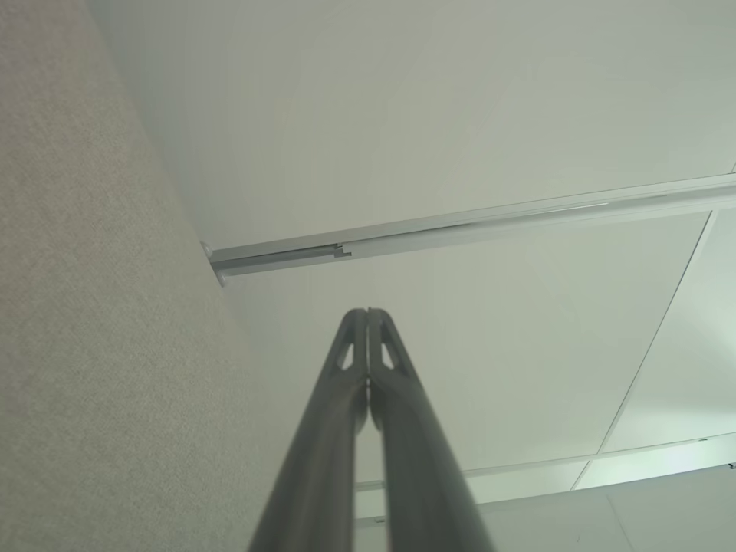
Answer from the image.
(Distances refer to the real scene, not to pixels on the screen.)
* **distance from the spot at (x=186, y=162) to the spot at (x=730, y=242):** 105.1 centimeters.
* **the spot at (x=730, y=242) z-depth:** 75.1 centimeters.
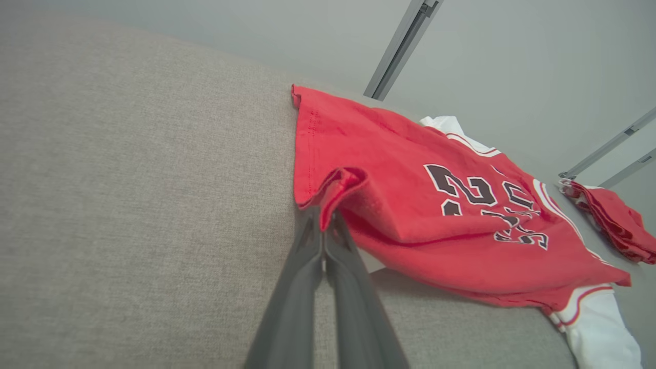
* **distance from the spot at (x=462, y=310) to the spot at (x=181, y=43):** 40.7 centimeters.
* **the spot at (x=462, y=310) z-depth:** 18.8 centimeters.
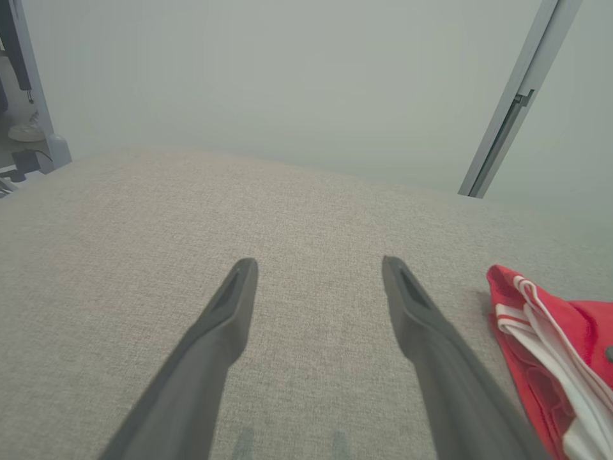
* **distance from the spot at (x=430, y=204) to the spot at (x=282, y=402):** 30.6 centimeters.
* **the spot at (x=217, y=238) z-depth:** 28.1 centimeters.
